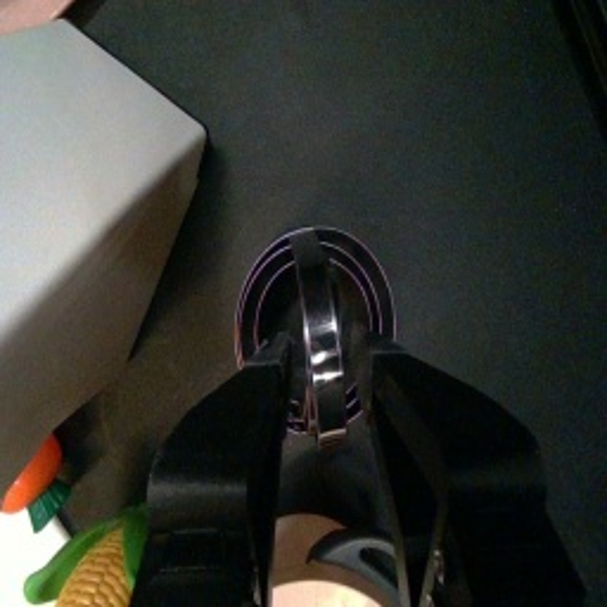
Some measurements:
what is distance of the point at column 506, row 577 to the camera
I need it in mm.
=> 64 mm from the camera.
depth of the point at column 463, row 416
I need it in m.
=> Approximately 0.081 m.
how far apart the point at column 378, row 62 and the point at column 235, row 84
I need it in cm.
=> Somewhere around 7.4 cm.
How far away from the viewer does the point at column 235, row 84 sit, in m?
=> Looks like 0.194 m.
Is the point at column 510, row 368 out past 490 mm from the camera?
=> no
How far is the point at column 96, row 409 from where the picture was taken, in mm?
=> 207 mm or so.
